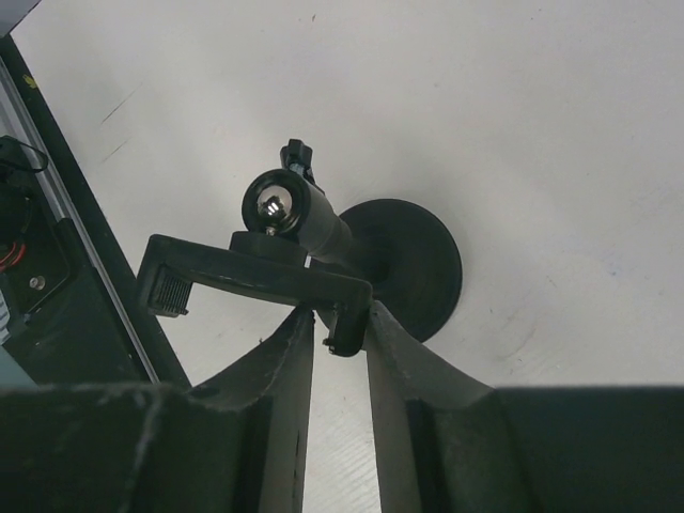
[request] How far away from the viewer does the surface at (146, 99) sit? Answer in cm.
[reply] about 41.1 centimeters
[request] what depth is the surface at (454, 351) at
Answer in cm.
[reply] about 28.5 centimeters
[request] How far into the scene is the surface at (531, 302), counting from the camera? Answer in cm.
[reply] about 27.6 centimeters
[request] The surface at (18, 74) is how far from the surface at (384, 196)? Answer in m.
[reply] about 0.475 meters
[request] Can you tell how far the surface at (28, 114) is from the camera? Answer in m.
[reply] about 0.467 meters
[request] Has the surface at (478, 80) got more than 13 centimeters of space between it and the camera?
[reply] yep
